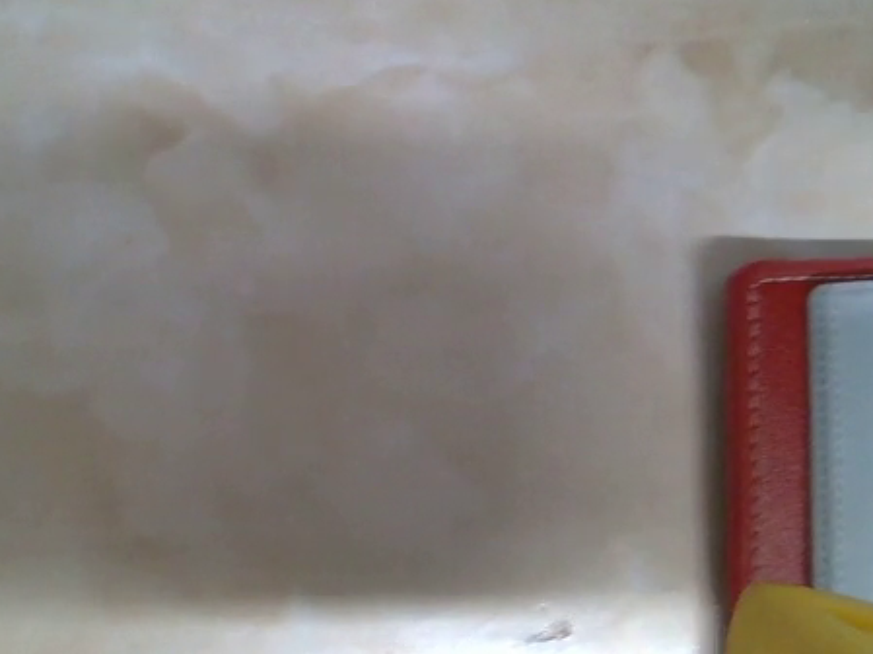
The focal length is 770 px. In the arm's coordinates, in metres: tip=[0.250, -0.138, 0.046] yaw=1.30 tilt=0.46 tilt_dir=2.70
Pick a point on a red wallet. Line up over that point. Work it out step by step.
Red wallet: pixel (767, 296)
Going straight down, the gripper lands at: (333, 538)
Error right in the picture ≈ 0.073 m
Error up in the picture ≈ 0.041 m
Picture right, in the arm's axes = (cos(yaw), sin(yaw)) = (cos(1.30), sin(1.30)) = (0.267, 0.964)
Picture up, in the arm's axes = (-sin(yaw), cos(yaw)) = (-0.964, 0.267)
Move = error right × picture right + error up × picture up = 0.073 × (0.267, 0.964) + 0.041 × (-0.964, 0.267) = (-0.020, 0.081) m
Target = tip + move = (0.250, -0.138) + (-0.020, 0.081) = (0.230, -0.057) m
Length of the move = √((-0.020)² + 0.081²) = 0.083 m
Already lined up (within 0.02 m)? 0.083 ≥ 0.02, so no
